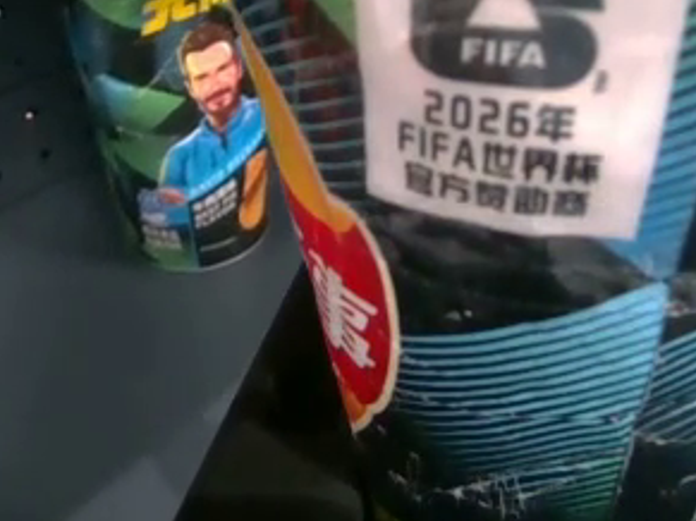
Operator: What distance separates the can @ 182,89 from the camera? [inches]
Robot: 11.2 in
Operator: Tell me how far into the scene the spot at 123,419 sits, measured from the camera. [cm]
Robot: 30.5 cm
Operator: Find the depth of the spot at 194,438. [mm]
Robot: 301 mm
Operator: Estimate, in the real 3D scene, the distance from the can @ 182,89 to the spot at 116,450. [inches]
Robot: 5.2 in
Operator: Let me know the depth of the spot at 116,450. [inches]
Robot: 11.7 in
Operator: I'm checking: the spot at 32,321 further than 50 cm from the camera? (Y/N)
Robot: N
